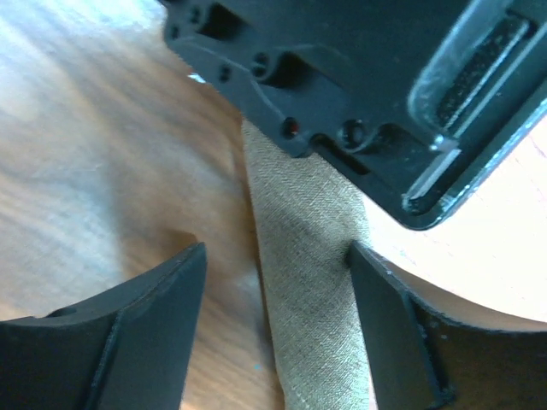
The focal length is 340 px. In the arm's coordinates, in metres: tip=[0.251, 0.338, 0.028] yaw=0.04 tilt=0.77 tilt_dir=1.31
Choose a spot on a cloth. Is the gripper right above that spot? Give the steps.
Cloth: pixel (308, 209)
Spot straight below the gripper: (276, 249)
Offset right in the picture: about 0.013 m
Offset up in the picture: about 0.020 m
Picture right, in the arm's axes = (cos(yaw), sin(yaw)) = (cos(0.04), sin(0.04)) = (0.999, 0.040)
Picture up, in the arm's axes = (-sin(yaw), cos(yaw)) = (-0.040, 0.999)
Move = offset right * picture right + offset up * picture up = 0.013 * (0.999, 0.040) + 0.020 * (-0.040, 0.999) = (0.012, 0.021) m
New position = tip + move = (0.251, 0.338) + (0.012, 0.021) = (0.263, 0.359) m
Distance to move = sqrt(0.012^2 + 0.021^2) = 0.024 m
Lined up (within 0.02 m)? 0.024 >= 0.02, so no
